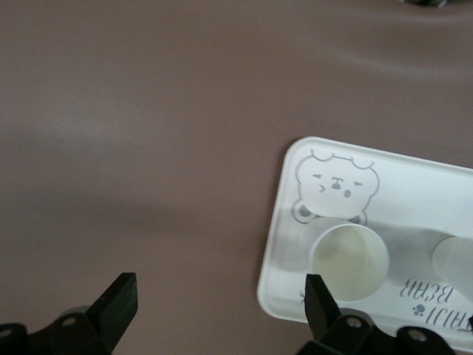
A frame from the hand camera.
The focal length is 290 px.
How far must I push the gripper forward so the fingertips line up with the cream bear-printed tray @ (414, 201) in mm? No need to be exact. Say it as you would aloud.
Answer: One hundred eighty-seven millimetres
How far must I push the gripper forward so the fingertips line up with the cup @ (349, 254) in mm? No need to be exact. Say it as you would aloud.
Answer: One hundred eighty millimetres
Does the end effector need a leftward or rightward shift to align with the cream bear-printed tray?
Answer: Right
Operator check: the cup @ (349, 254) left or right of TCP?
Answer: Right
